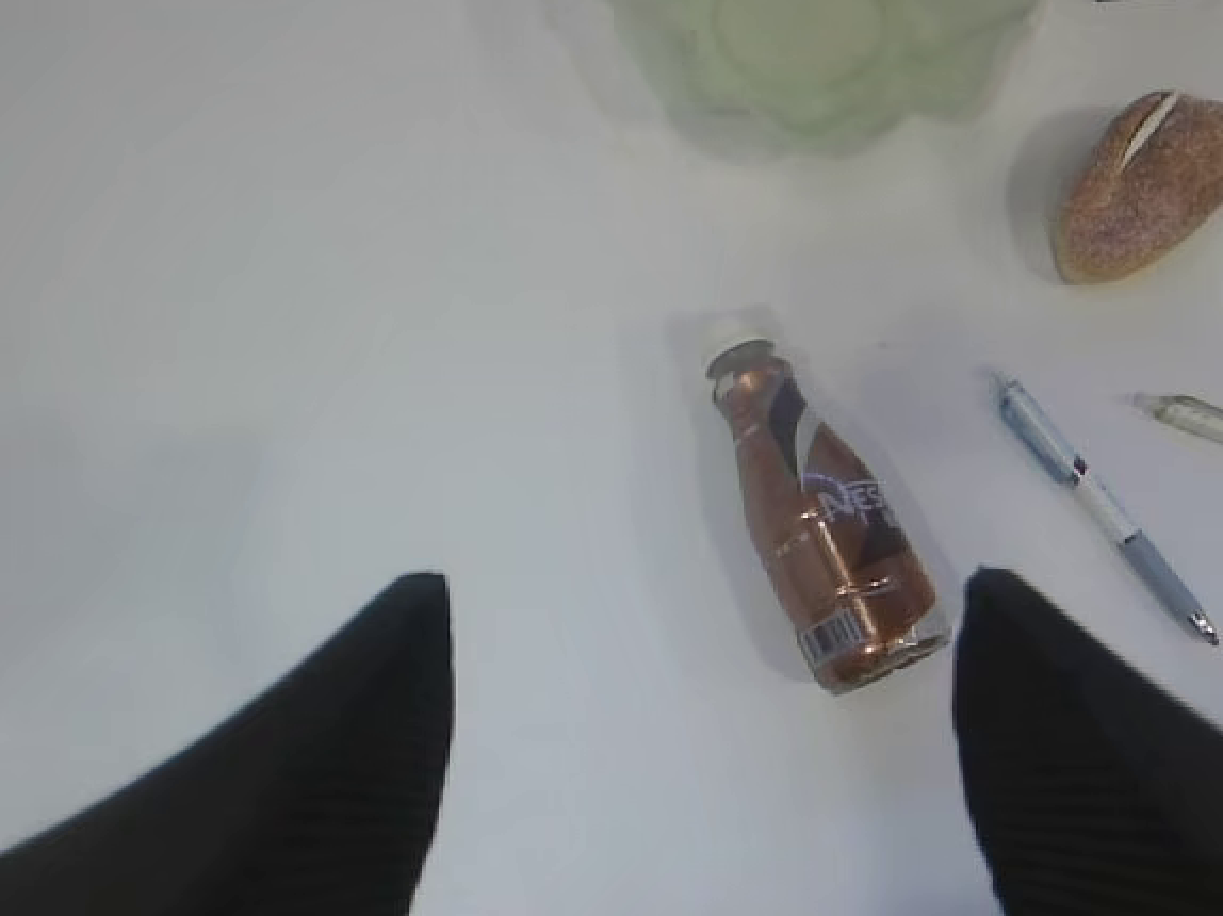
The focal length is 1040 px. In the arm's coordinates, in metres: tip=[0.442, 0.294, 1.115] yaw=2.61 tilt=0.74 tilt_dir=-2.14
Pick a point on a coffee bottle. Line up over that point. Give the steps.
Coffee bottle: pixel (849, 580)
Going straight down, the gripper lands at: (660, 740)
Gap right in the picture ~ 0.069 m
Gap up in the picture ~ 0.056 m
Picture right, in the arm's axes = (cos(yaw), sin(yaw)) = (cos(2.61), sin(2.61)) = (-0.862, 0.507)
Picture up, in the arm's axes = (-sin(yaw), cos(yaw)) = (-0.507, -0.862)
Move = gap right * picture right + gap up * picture up = 0.069 * (-0.862, 0.507) + 0.056 * (-0.507, -0.862) = (-0.088, -0.013) m
New position = tip + move = (0.442, 0.294) + (-0.088, -0.013) = (0.354, 0.281) m
Length of the move = sqrt((-0.088)**2 + (-0.013)**2) = 0.089 m
Lined up to begin with (within 0.02 m)? 0.089 >= 0.02, so no
